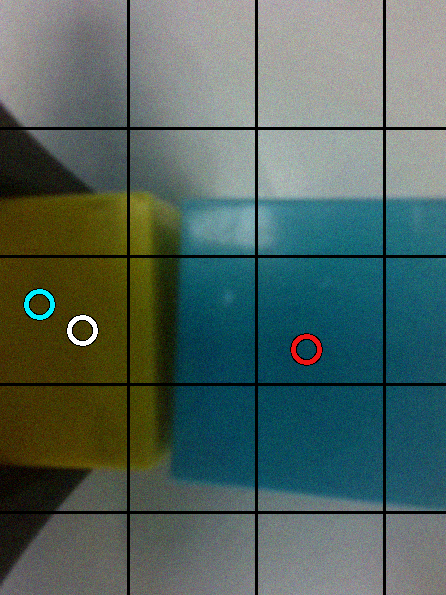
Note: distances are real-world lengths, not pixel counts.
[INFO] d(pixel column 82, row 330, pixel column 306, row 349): 3.3 centimeters
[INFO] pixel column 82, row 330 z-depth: 8.4 centimeters
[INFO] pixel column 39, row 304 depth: 8.5 centimeters
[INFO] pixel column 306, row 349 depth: 7.7 centimeters
